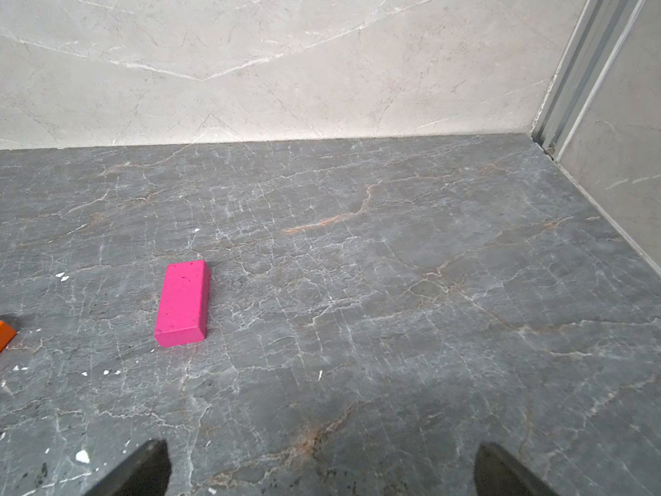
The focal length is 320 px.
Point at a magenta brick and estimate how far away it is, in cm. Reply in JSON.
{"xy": [181, 321], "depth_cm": 20.6}
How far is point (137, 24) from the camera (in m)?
0.35
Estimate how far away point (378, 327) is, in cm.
21.8
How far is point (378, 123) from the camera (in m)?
0.42
